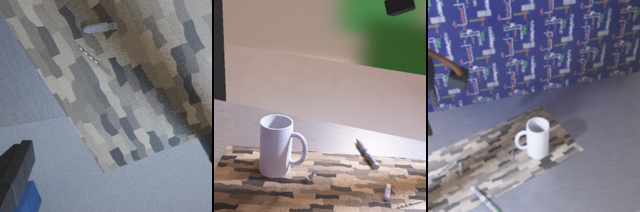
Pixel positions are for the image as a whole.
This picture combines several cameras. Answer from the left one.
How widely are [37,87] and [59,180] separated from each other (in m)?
1.251

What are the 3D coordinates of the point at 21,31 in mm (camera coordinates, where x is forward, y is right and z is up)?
(332, -113, 101)

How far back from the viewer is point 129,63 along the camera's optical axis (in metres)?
0.348

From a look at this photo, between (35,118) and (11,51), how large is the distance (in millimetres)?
109

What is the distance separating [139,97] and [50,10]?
0.563ft

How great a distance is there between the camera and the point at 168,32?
33.0 centimetres

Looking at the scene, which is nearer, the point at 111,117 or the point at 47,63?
the point at 47,63

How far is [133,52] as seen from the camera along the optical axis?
0.341 metres

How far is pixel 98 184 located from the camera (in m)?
1.516

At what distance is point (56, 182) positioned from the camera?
1.518 m

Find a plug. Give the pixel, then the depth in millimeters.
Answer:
[100,27], 318 millimeters

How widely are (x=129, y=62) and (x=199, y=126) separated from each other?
0.148 meters

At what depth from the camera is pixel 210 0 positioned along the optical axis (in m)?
0.313

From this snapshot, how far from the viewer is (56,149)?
141.2 centimetres

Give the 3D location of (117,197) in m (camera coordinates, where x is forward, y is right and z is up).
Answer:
(1.558, 0.073, -0.568)

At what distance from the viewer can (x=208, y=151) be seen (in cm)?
52.0
